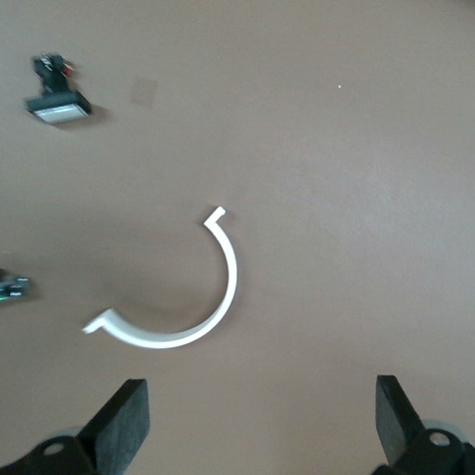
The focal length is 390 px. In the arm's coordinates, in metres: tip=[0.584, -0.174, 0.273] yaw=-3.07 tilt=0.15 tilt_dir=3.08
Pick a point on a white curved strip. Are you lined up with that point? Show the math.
White curved strip: pixel (232, 278)
Spot straight below the gripper: (243, 268)
Offset right in the picture ≈ -0.013 m
Offset up in the picture ≈ -0.009 m
Picture right, in the arm's axes = (cos(yaw), sin(yaw)) = (cos(-3.07), sin(-3.07)) = (-0.997, -0.072)
Picture up, in the arm's axes = (-sin(yaw), cos(yaw)) = (0.072, -0.997)
Move = offset right × picture right + offset up × picture up = -0.013 × (-0.997, -0.072) + (-0.009) × (0.072, -0.997) = (0.012, 0.010) m
New position = tip + move = (0.584, -0.174) + (0.012, 0.010) = (0.596, -0.164) m
Length of the move = √(0.012² + 0.010²) = 0.016 m
Lined up (within 0.02 m)? 0.016 < 0.02, so yes
